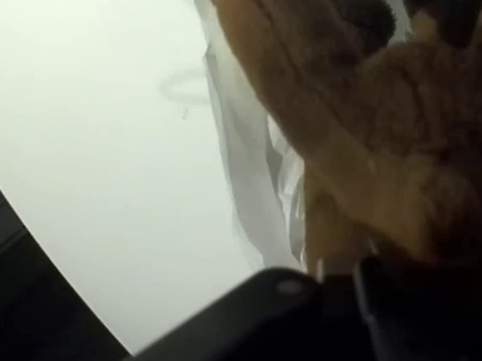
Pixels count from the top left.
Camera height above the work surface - 25.0 cm
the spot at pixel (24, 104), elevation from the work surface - 0.0 cm
